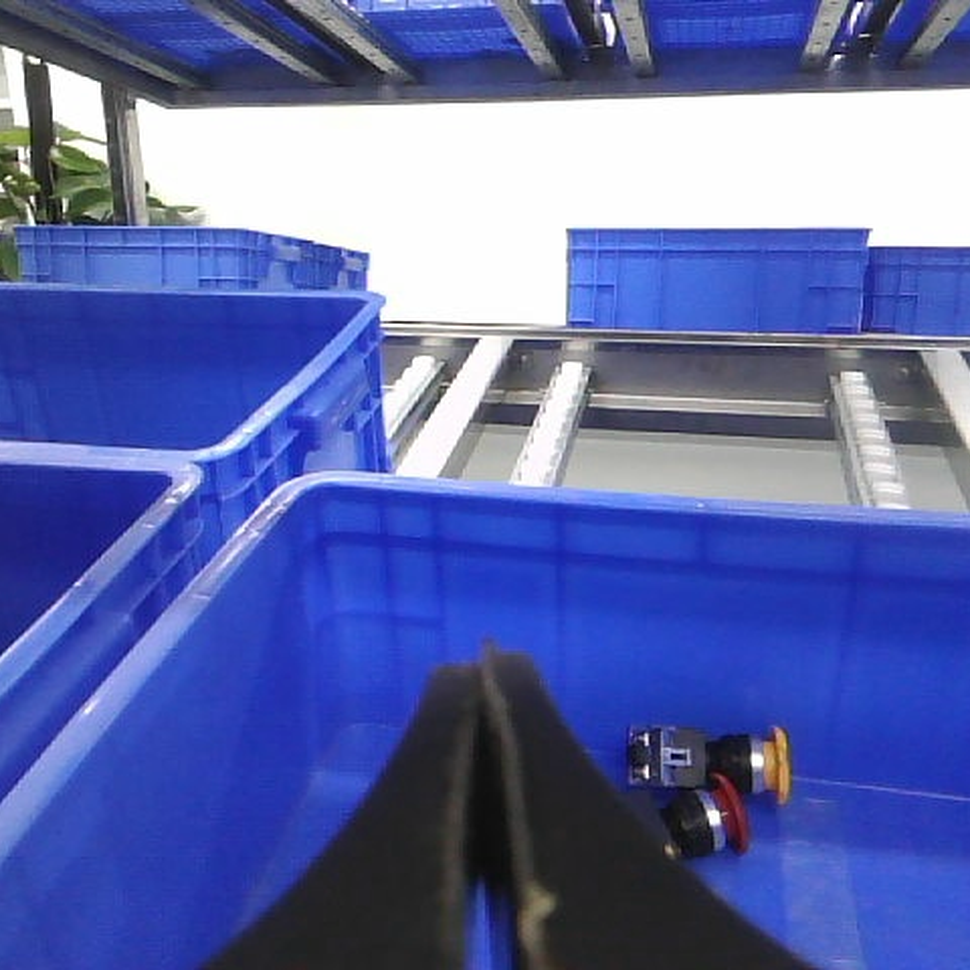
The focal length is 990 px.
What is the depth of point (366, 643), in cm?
53.5
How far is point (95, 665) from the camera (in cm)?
41.9
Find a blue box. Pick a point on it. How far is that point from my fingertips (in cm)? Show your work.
Where the fingertips would meet: at (482, 732), depth ≈ 11.7 cm
Blue box: at (736, 281), depth ≈ 127.7 cm
Ahead = object depth - fingertip depth = 127.7 - 11.7 = 116.0 cm
Right of the fingertips ≈ 33.4 cm
Down from the fingertips ≈ -26.6 cm
Straight-line distance = sqrt(ahead^2 + right^2 + down^2) = sqrt(116.0^2 + 33.4^2 + (-26.6)^2) = 123.6 cm
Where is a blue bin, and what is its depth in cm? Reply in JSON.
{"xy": [928, 651], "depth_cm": 45.7}
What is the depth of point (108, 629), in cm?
42.9
